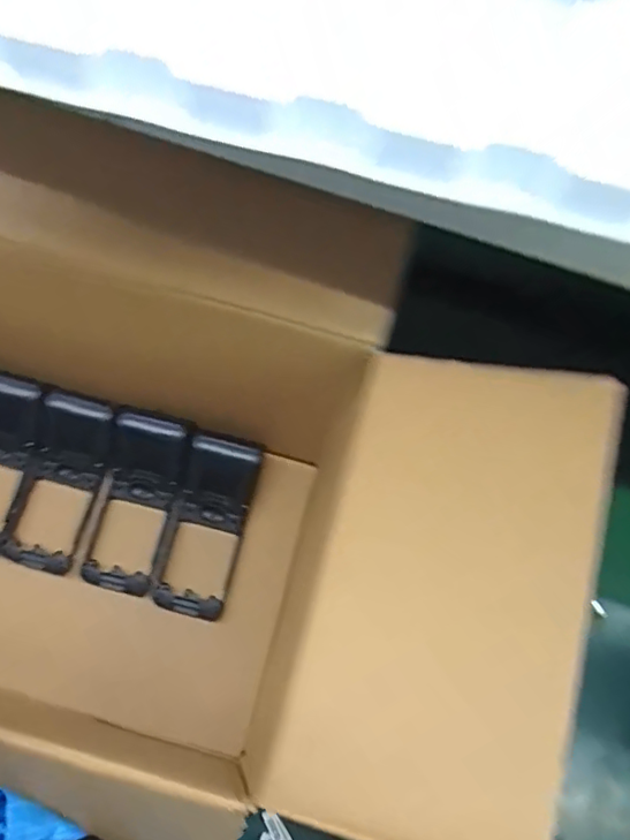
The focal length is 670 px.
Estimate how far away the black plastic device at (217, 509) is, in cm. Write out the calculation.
Opposite edges: (230, 438), (181, 614)
Actual size: about 18.3 cm
Size in the image = sqrt((230 - 181)^2 + (614 - 438)^2) = 183 px
Distance = focal length * actual size / size in the image = 670 * 18.3 / 183 = 67.0 cm
